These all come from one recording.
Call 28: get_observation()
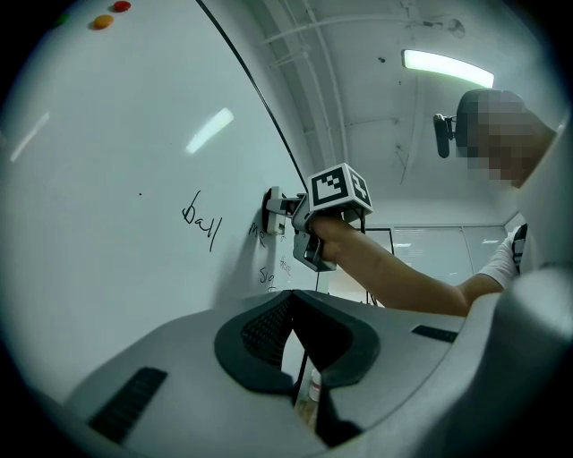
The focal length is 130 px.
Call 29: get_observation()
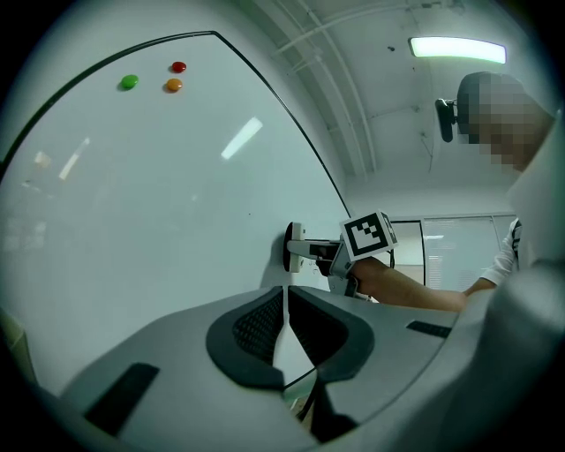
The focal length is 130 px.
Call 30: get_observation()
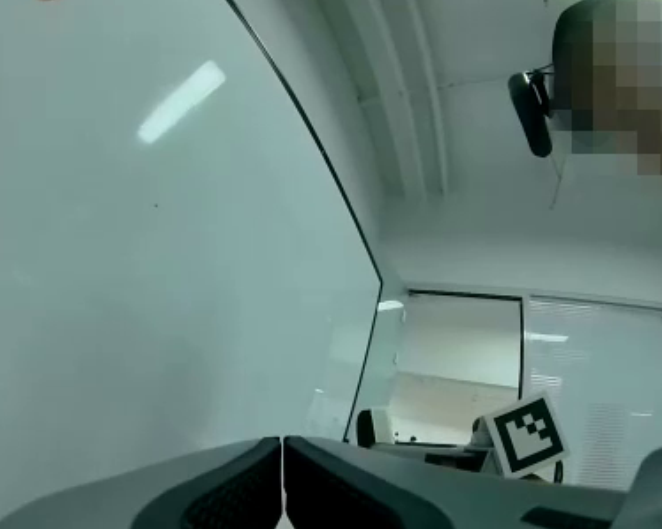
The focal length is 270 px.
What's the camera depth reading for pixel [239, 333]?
about 14 in
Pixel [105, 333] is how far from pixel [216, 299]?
about 6 in
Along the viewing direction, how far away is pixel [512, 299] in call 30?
about 72 in
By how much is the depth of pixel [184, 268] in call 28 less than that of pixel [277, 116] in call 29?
7 in
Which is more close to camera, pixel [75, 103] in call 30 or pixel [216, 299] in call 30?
pixel [75, 103] in call 30
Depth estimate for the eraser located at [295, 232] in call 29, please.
about 11 in
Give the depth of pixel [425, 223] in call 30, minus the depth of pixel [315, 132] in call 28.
28 in
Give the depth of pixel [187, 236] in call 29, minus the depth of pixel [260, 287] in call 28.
-4 in
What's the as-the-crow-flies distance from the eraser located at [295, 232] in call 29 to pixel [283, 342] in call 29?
about 12 in
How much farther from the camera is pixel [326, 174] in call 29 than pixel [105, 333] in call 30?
15 in
